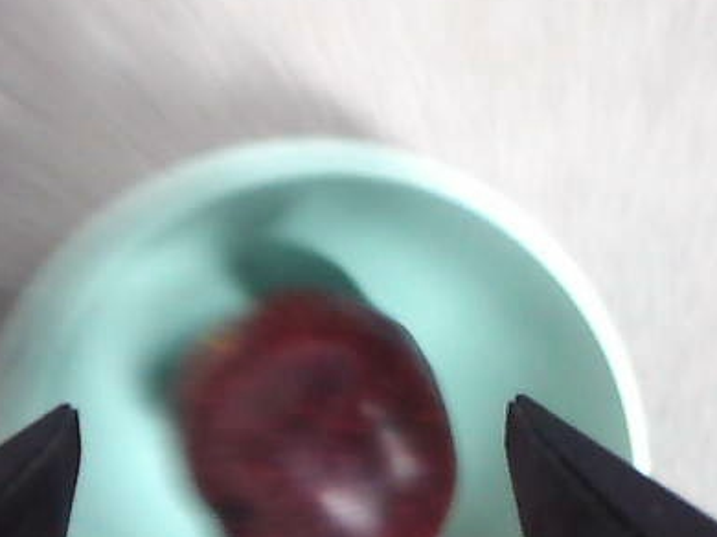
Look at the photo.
### Quick one: depth of the bowl @ [532, 280]?
162 mm

### i need the depth for pixel [506, 94]
210 mm

### What is the depth value of the plum @ [318, 445]?
147 mm

